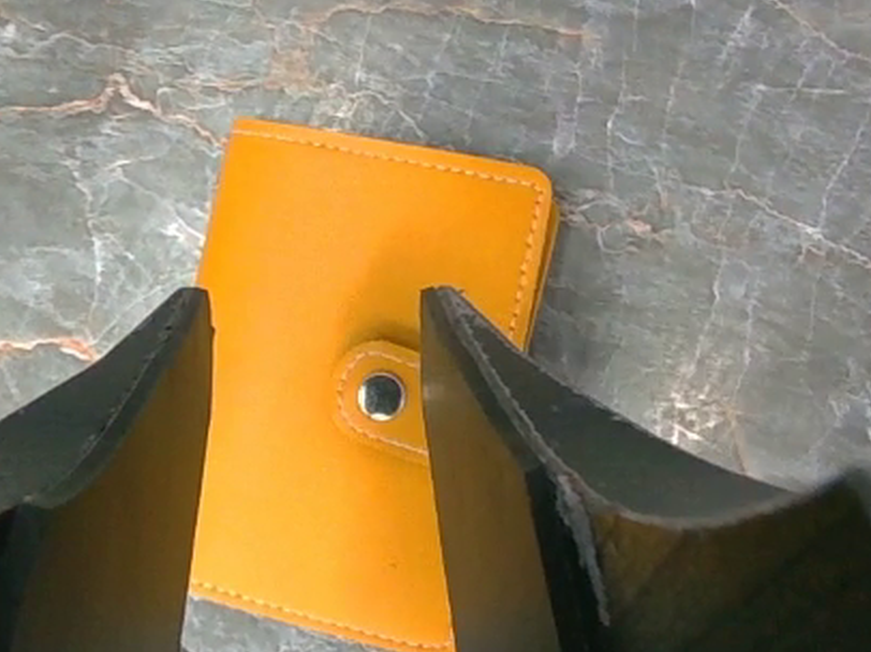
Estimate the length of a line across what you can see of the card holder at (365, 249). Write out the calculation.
Actual size ≈ 10.2 cm
Edge pixels: (293, 622), (399, 145)
Apparent size = √((399 - 293)² + (622 - 145)²) = 489 px
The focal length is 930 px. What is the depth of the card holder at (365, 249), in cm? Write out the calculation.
Depth = focal length × actual size / apparent size = 930 × 10.2 / 489 = 19.4 cm
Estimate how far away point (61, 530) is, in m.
0.062
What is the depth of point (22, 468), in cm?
7.7
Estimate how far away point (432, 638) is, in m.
0.190
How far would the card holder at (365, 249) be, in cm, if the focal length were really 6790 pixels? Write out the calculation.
Depth = focal length × actual size / apparent size = 6790 × 10.2 / 489 = 141.6 cm
